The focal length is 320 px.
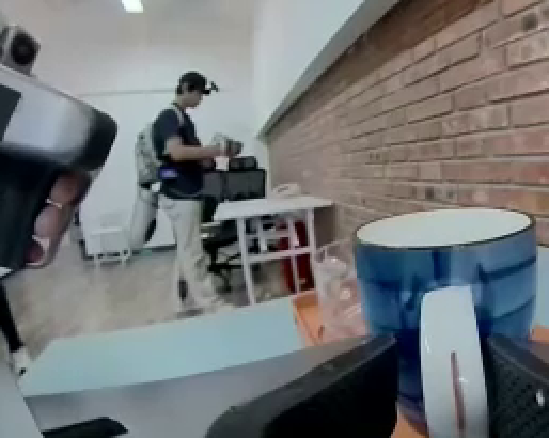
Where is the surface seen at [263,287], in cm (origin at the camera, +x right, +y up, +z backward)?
(-9.5, -52.4, -266.6)

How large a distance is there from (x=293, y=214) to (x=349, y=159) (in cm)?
47.2

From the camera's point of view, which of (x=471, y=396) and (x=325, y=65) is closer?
(x=471, y=396)

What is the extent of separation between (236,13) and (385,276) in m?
4.690

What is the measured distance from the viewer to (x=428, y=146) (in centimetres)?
78.0

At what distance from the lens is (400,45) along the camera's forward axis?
85.1 centimetres

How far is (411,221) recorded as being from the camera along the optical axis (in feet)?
0.444

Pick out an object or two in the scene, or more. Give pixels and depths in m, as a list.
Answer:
- blue cup (445, 259): 0.095 m

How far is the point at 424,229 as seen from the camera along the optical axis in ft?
0.425

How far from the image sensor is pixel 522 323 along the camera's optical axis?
3.53 inches

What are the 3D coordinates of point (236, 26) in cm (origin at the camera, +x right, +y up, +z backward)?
(-66.9, 241.9, -408.6)

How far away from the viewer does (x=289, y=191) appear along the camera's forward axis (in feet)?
7.387

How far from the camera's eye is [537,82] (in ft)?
1.303

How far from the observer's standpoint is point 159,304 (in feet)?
9.499

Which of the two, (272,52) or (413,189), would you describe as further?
(272,52)

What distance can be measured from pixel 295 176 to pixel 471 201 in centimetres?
207.6

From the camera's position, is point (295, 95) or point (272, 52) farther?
point (272, 52)

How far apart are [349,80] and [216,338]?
1.202 metres
